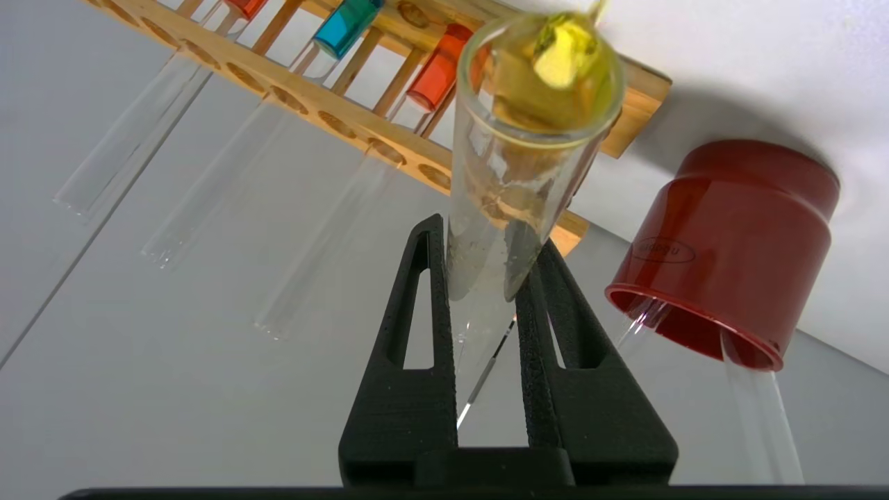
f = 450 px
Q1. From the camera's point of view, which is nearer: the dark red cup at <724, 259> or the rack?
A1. I'd say the dark red cup.

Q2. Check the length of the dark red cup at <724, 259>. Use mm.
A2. close to 115 mm

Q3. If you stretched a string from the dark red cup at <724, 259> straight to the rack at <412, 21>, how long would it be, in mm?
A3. Straight line: 196 mm.

